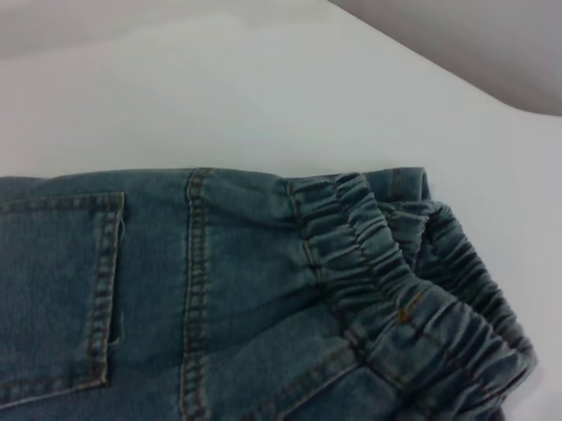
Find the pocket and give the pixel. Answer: x=53, y=290
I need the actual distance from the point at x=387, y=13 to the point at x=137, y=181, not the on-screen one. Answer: ~9.3 inches.
